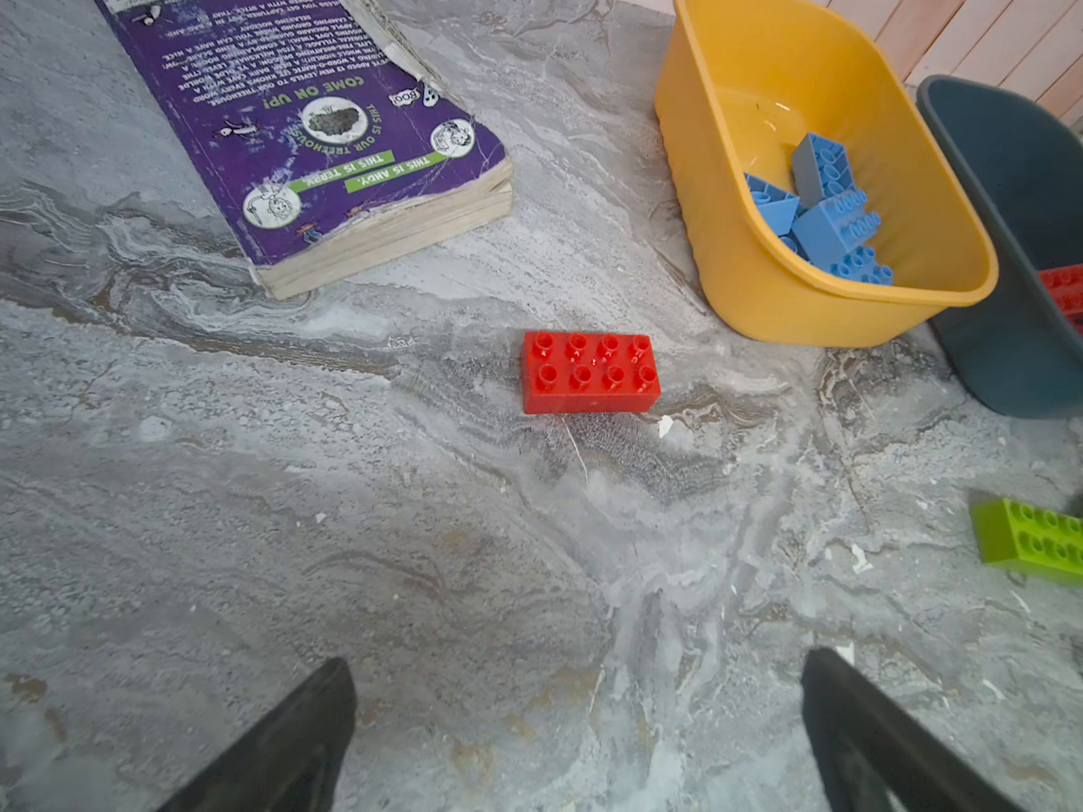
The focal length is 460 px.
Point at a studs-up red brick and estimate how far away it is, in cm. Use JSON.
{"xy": [585, 370], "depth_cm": 21.0}
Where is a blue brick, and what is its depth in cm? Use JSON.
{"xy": [832, 229], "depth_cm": 25.7}
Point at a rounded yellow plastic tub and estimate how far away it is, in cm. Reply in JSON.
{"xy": [774, 72], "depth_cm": 35.5}
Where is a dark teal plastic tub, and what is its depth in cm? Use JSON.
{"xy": [1058, 218], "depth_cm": 36.2}
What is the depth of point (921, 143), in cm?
29.1
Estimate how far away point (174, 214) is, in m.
0.212
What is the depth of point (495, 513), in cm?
19.6
